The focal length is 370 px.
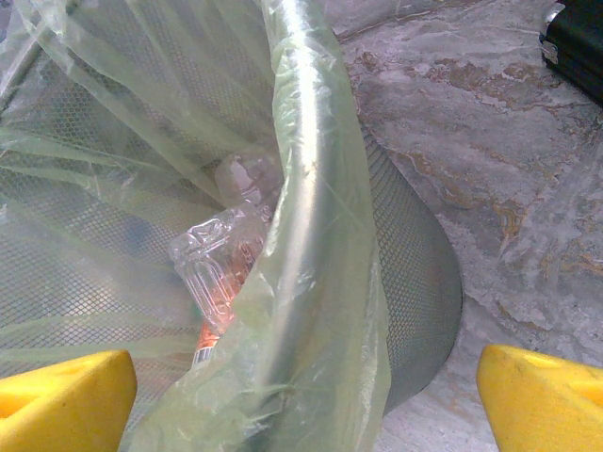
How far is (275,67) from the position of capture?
85 millimetres

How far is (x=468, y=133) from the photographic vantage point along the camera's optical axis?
342 millimetres

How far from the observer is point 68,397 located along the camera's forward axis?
6.9 centimetres

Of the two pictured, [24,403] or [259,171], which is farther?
[259,171]

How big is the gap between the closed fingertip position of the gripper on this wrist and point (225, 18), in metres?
0.14

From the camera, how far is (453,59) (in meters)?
0.37

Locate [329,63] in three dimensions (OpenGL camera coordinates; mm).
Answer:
(6, 36, -80)

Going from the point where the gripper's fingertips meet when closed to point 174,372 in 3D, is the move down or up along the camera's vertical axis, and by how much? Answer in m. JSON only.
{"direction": "down", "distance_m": 0.078}

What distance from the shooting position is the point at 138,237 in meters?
0.29

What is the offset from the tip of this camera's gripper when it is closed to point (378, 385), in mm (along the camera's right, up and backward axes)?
(19, -6, -2)

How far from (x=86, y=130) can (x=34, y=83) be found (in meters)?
0.04

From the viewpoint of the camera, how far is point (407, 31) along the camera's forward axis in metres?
0.41

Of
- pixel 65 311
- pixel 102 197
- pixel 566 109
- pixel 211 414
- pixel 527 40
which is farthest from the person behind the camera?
pixel 527 40

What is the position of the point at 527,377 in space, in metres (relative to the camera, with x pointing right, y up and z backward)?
(0.046, -0.031, -0.075)

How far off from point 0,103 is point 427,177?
0.33m

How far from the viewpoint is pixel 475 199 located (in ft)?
1.07

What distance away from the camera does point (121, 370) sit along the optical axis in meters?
0.09

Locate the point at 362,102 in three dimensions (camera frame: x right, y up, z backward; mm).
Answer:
(67, 141, -416)

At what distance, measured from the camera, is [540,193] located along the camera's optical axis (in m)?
0.30

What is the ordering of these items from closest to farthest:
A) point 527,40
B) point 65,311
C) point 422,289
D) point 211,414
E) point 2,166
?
point 211,414 < point 422,289 < point 2,166 < point 65,311 < point 527,40

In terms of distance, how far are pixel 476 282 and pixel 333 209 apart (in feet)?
0.92

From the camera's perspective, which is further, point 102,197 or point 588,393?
point 102,197

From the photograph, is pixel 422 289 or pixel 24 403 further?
pixel 422 289

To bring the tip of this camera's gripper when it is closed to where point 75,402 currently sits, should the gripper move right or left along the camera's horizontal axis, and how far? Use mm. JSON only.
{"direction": "left", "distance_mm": 45}

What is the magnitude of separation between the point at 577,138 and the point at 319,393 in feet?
1.08

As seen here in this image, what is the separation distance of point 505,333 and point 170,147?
0.30m

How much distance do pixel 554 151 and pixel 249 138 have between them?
0.25 metres
